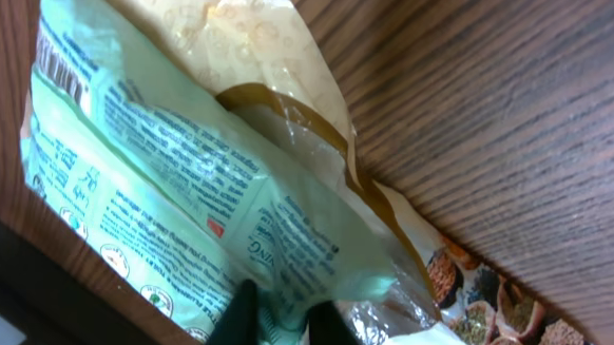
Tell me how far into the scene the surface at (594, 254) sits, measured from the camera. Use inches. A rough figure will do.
approximately 4in

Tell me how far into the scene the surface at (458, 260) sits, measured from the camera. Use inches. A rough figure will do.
approximately 4in

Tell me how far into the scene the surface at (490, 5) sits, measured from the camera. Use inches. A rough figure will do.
approximately 3in

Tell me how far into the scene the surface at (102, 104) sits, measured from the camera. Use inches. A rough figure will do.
approximately 3in

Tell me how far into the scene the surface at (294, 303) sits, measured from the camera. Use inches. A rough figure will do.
approximately 3in

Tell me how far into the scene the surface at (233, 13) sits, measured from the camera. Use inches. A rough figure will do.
approximately 3in

